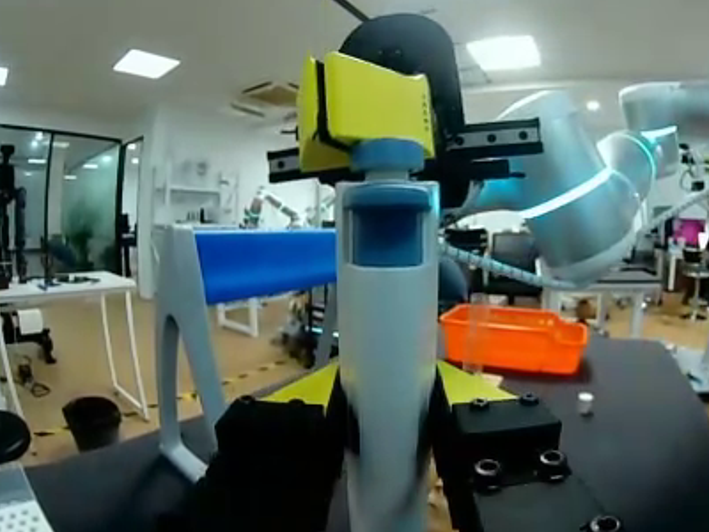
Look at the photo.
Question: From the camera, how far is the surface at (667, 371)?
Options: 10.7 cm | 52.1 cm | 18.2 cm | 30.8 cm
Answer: 52.1 cm

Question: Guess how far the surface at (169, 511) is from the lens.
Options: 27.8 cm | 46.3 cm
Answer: 27.8 cm

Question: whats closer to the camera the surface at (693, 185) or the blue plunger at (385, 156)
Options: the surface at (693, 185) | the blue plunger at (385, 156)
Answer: the blue plunger at (385, 156)

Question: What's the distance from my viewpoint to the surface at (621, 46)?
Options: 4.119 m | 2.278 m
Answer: 2.278 m

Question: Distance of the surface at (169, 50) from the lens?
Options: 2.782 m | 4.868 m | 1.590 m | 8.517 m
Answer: 2.782 m

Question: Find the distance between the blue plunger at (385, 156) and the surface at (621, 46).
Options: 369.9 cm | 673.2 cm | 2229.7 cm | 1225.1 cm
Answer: 369.9 cm

